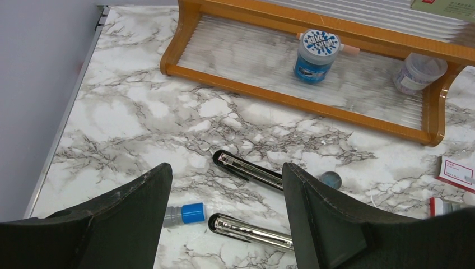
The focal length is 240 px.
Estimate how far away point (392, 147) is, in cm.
41.3
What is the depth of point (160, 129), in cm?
42.8
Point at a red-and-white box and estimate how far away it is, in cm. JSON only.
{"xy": [456, 174], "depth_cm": 38.3}
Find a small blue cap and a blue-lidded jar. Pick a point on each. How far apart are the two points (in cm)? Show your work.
Small blue cap: pixel (192, 210), depth ~ 35.0 cm
Blue-lidded jar: pixel (319, 45), depth ~ 39.4 cm
Offset in the image plane ~ 32.3 cm
Depth offset = 39.4 - 35.0 = 4.4 cm
Distance = sqrt(offset in the image plane**2 + depth offset**2) = sqrt(32.3**2 + 4.4**2) = 32.6 cm
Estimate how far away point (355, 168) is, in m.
0.398
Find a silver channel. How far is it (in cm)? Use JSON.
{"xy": [229, 161], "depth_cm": 37.7}
